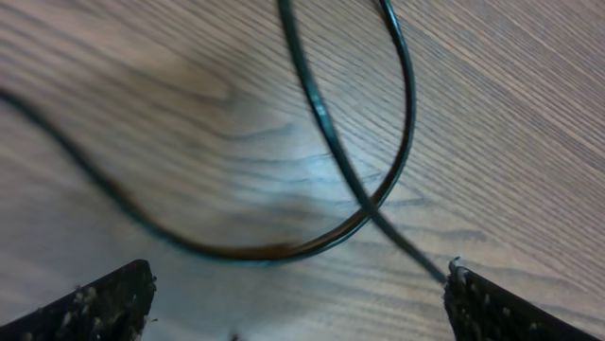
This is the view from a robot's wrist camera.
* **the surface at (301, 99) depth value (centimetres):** 17
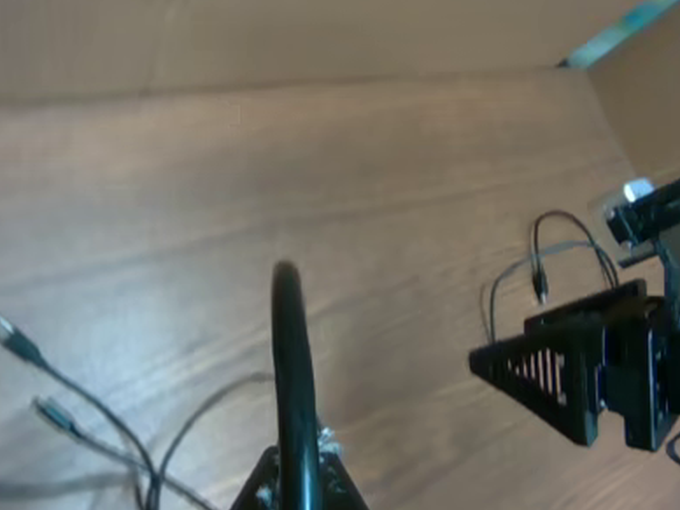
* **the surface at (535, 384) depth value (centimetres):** 32
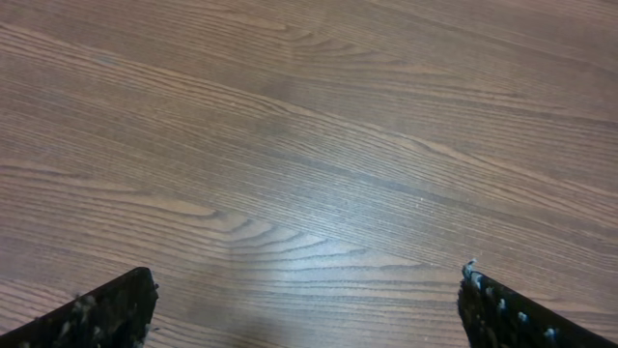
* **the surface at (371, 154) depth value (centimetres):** 41
